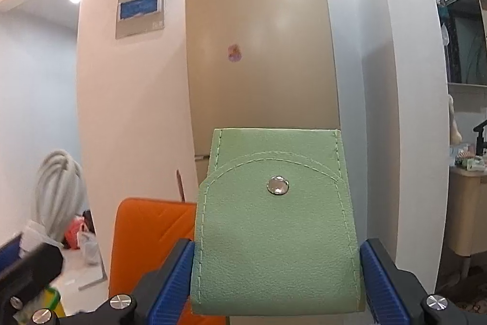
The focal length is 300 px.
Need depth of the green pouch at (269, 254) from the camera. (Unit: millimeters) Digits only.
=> 116
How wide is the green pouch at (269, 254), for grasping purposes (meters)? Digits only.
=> 0.069
